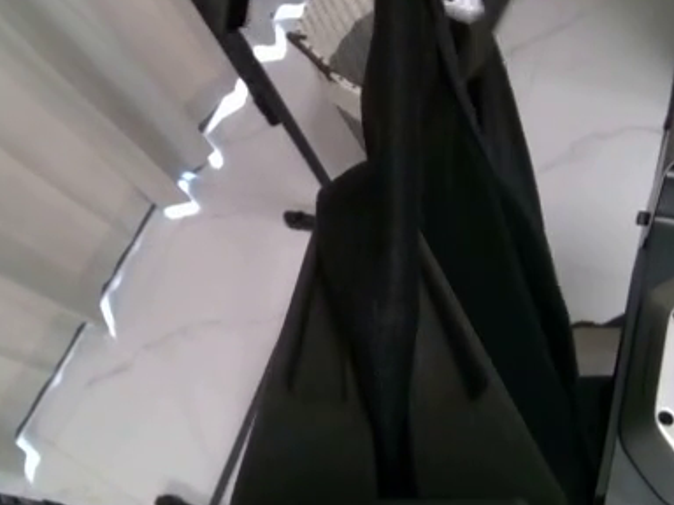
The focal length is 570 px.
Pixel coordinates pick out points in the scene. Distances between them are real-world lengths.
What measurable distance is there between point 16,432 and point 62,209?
583 mm

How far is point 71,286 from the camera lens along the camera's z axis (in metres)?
1.475

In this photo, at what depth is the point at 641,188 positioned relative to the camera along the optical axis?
120.4cm

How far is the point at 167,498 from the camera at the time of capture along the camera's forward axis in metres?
1.216

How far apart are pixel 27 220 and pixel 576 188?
4.182 ft

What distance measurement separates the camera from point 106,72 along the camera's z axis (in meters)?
1.340

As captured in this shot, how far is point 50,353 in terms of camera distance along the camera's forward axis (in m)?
1.479

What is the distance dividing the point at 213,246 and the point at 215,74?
56.4 cm

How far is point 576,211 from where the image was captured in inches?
48.32

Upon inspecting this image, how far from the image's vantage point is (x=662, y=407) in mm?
323

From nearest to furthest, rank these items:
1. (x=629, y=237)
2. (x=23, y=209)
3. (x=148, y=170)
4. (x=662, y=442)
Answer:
(x=662, y=442), (x=629, y=237), (x=23, y=209), (x=148, y=170)

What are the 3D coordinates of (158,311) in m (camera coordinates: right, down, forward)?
(-0.469, 0.153, 1.482)

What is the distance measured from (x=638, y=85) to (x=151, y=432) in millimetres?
1381

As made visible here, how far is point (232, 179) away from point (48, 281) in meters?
0.553

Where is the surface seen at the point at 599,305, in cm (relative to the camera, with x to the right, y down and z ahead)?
(50.4, 10.2, 112.3)

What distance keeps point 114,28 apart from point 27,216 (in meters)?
0.507

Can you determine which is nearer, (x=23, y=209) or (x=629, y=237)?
(x=629, y=237)

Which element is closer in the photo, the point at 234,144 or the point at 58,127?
the point at 58,127

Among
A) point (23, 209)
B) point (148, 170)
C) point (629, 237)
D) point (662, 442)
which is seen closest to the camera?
point (662, 442)

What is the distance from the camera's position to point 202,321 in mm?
1420

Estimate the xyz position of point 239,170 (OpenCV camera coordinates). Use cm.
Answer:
(-28.0, -23.4, 161.5)

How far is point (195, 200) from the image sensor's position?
162.0 cm

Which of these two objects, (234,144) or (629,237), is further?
(234,144)
